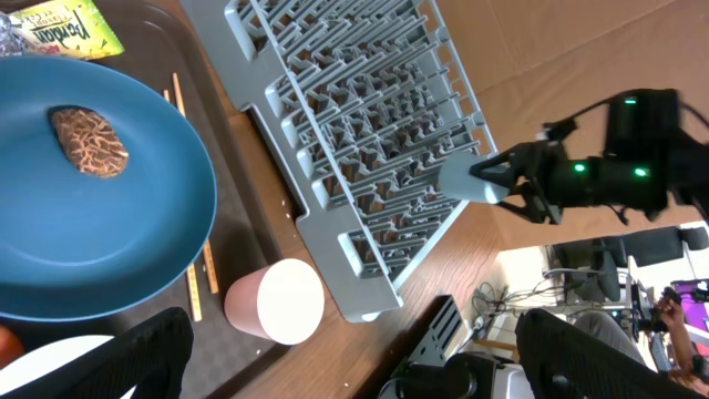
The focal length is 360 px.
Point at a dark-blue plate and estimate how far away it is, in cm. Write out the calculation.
Pixel: (104, 236)
Edges: (108, 69), (108, 313)
Span in pixels = 313 - 69 = 244 px
True span ≈ 19.8 cm
Distance from the camera = focal length × true span / span in pixels = 360 × 19.8 / 244 = 29.2 cm
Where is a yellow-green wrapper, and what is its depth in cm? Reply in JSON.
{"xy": [62, 27], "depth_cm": 31.9}
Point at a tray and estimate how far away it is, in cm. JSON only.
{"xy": [233, 355], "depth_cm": 36.8}
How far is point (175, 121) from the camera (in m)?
0.336
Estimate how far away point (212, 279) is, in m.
0.367
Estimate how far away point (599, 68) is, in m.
0.707
